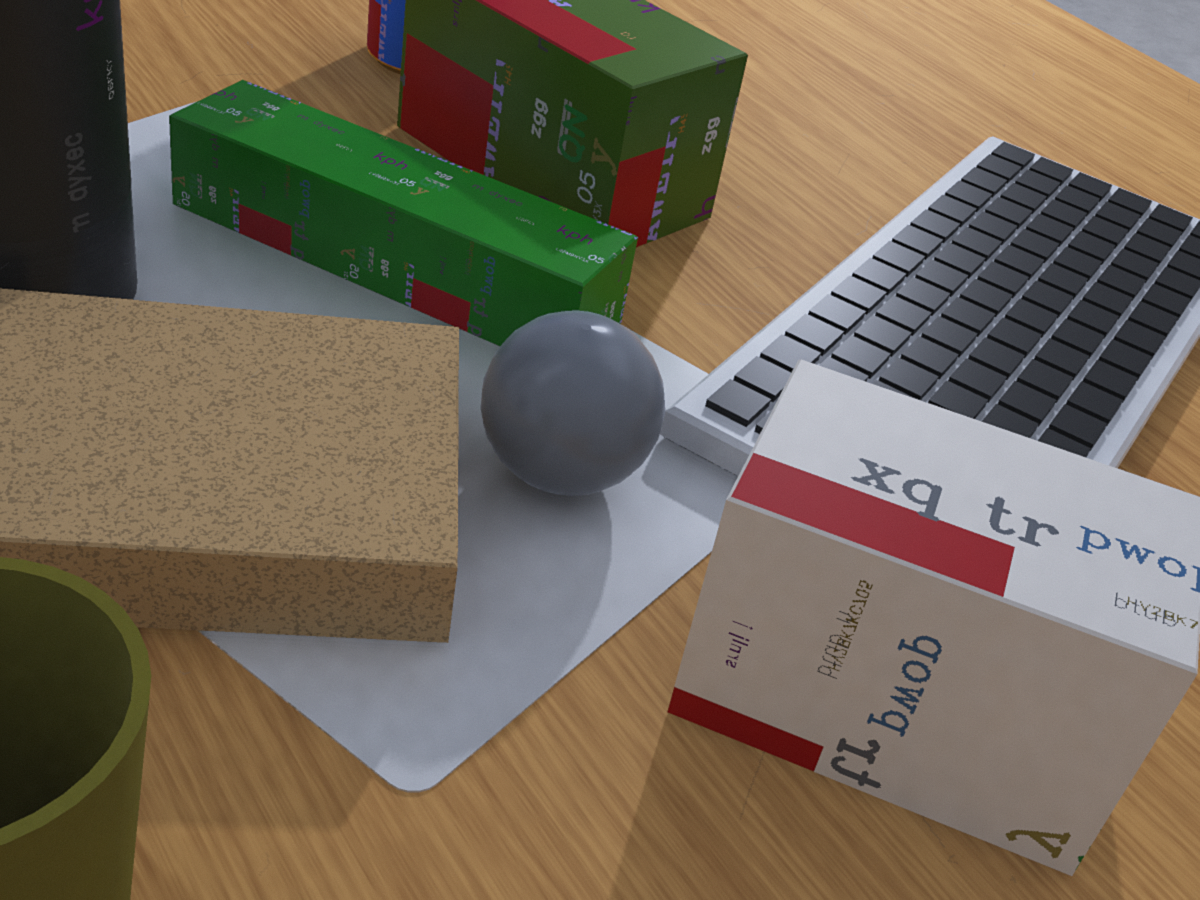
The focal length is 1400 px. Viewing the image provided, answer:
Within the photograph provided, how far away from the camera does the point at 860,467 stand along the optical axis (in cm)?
34.8

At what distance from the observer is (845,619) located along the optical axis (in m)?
0.338

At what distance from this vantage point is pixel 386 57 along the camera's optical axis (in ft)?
2.142

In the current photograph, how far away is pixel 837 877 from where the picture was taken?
0.347 m

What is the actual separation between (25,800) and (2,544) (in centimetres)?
8.4

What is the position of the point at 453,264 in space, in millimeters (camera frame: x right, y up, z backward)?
(-51, 65, -489)

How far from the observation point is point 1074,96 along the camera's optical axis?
30.16 inches

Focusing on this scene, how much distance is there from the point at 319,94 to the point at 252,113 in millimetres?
112

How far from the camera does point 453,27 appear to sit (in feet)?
1.859

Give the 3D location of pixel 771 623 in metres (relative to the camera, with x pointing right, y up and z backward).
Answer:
(0.042, -0.043, -0.348)

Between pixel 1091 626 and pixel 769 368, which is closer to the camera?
pixel 1091 626

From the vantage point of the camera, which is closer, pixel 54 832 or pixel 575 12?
pixel 54 832

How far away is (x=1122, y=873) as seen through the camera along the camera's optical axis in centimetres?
36.2

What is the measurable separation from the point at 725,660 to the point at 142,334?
202mm

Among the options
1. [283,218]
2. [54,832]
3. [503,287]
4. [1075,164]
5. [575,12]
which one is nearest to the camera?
[54,832]

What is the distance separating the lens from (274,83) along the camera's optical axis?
0.632m

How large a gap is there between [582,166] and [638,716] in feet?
0.807
